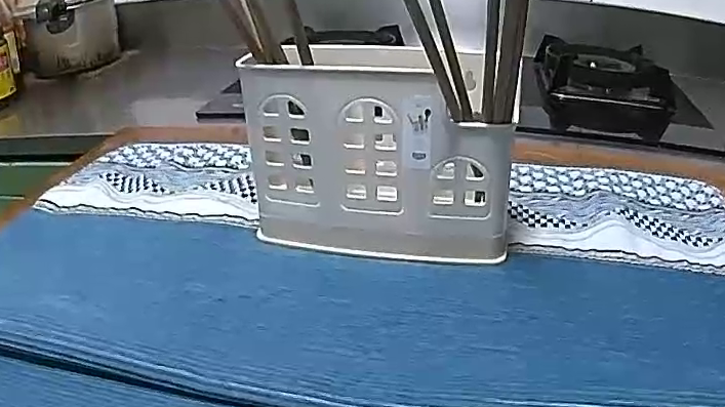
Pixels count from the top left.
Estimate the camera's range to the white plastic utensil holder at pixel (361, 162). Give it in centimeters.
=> 42.8 cm
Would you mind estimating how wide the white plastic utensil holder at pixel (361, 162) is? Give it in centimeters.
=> 18.5 cm
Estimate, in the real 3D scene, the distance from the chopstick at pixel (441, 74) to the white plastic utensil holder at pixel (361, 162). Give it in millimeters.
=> 93 mm
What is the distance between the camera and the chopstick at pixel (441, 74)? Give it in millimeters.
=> 358 mm
